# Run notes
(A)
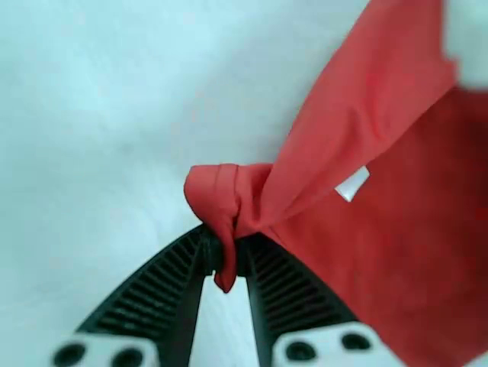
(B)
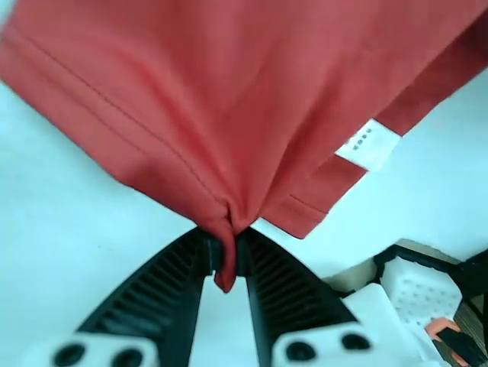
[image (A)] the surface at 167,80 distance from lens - 0.20 metres
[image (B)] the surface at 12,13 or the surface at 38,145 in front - The surface at 12,13
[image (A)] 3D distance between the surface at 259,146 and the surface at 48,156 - 0.14 metres
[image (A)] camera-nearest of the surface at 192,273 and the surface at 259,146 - The surface at 192,273
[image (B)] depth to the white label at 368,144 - 0.17 metres
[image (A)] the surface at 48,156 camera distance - 0.22 metres
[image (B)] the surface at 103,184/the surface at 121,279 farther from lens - The surface at 121,279
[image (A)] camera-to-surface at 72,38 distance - 0.21 metres
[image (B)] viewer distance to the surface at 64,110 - 0.14 metres
